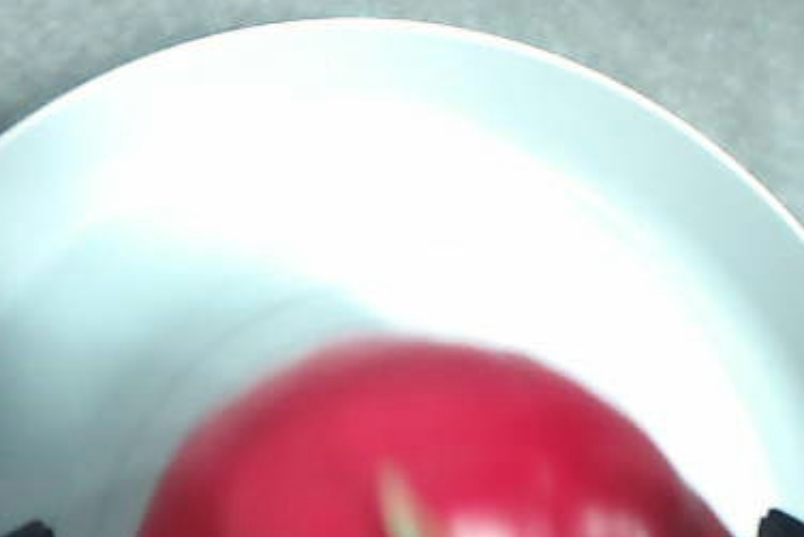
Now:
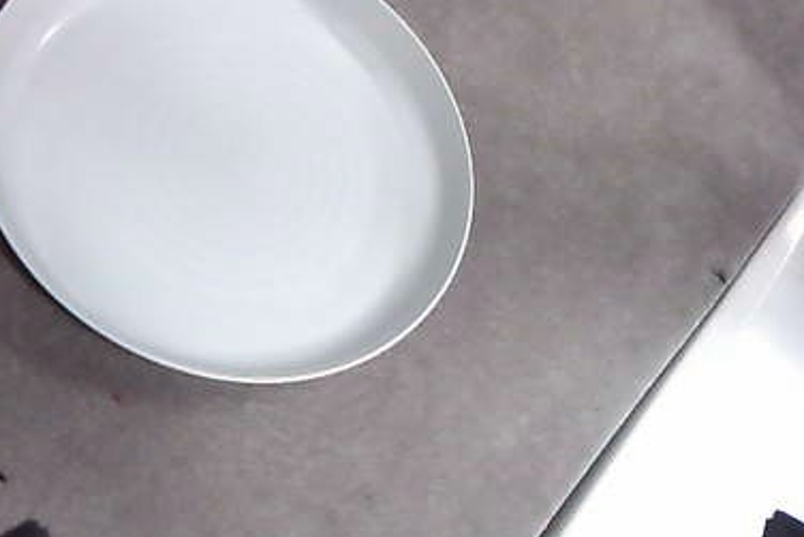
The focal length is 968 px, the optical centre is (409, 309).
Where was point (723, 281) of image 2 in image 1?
out of view
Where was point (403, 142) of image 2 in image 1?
[745, 408]
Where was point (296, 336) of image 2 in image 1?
out of view
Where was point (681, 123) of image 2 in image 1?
out of view
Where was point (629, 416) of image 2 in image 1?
out of view
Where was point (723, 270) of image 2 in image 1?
out of view
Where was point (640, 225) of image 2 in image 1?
out of view
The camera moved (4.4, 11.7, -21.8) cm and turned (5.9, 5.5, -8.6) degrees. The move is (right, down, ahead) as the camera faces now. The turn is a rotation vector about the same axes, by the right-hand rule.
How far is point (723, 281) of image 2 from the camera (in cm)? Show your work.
Match in image 1: out of view, so can't triangulate
Depth by eye ≈ 46.1 cm
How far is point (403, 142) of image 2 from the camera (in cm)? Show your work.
Match in image 1: (745, 408)
Lens distortion: small
Corrected for the turn = (745, 408) rotated by (-5.9, -5.5, 8.6) degrees = (624, 548)
Parallax in y = 548 - 142 = 406 px
Pixels from centre = 548 - 309 = 239 px
Depth = (focal length * move down - pixels from centre * move ahead) / parallax = (968 * 11.7 - 239 * (-21.8)) / 406 = (11325.6 - (-5210.2)) / 406 = 16535.8 / 406 = 40.7 cm
